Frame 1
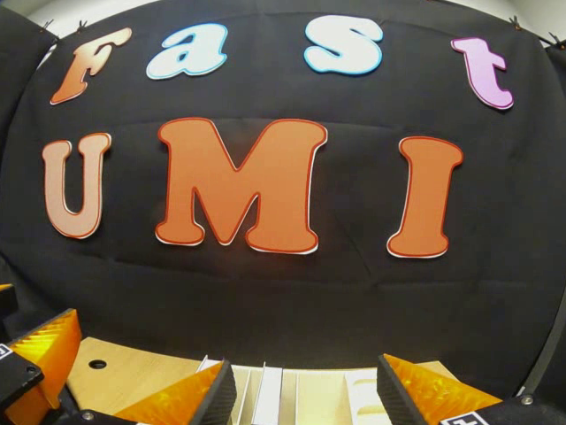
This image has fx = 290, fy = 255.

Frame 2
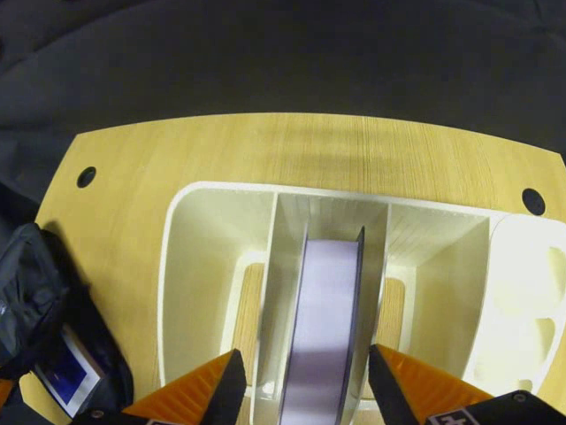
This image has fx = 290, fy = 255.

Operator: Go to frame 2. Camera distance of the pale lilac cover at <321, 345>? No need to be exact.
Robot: 11 cm
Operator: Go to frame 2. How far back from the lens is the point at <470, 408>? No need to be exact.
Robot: 5 cm
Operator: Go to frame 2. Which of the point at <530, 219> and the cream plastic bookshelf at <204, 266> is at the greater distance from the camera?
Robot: The cream plastic bookshelf at <204, 266>
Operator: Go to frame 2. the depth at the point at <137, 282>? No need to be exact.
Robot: 36 cm
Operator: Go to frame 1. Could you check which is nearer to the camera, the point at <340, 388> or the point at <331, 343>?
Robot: The point at <340, 388>
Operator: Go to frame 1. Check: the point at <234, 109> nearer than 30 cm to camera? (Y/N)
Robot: N
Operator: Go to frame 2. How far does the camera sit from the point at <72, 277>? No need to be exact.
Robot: 38 cm
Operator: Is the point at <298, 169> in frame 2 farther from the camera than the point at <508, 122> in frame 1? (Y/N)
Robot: N
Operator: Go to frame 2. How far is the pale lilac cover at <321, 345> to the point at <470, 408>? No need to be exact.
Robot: 7 cm
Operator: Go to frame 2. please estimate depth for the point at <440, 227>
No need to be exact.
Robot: 21 cm
